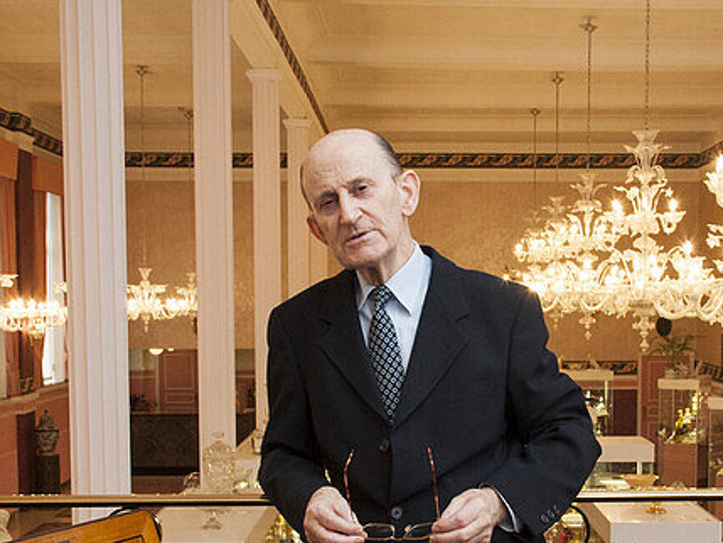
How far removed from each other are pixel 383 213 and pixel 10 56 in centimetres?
1181

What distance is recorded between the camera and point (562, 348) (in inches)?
761

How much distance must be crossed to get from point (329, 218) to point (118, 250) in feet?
9.39

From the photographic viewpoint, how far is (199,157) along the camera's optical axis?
23.8 ft

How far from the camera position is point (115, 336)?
445cm

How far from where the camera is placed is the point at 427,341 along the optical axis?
1.78 m

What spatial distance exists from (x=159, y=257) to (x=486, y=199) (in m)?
5.73

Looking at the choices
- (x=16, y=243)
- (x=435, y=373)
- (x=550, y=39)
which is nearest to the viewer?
(x=435, y=373)

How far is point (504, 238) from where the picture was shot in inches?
762

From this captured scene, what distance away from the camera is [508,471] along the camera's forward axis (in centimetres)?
172

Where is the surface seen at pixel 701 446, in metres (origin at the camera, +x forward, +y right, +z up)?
(11.65, 3.74, -1.91)

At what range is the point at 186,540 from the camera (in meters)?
5.05

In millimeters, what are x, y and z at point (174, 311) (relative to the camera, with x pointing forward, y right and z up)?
(14287, -2383, -536)

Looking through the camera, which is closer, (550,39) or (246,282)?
(550,39)

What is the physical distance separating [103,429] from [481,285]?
9.50 ft

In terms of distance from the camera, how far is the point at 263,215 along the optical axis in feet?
33.5

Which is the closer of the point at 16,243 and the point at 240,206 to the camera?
the point at 16,243

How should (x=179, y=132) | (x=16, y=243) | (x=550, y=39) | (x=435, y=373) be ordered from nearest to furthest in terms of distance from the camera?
(x=435, y=373), (x=550, y=39), (x=16, y=243), (x=179, y=132)

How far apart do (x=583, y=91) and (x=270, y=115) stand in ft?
19.6

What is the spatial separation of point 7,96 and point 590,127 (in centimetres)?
841

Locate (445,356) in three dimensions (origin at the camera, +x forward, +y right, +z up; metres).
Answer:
(1.77, 0.14, -0.14)

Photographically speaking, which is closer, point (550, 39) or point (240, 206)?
point (550, 39)

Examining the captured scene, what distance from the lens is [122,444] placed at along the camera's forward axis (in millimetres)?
4446
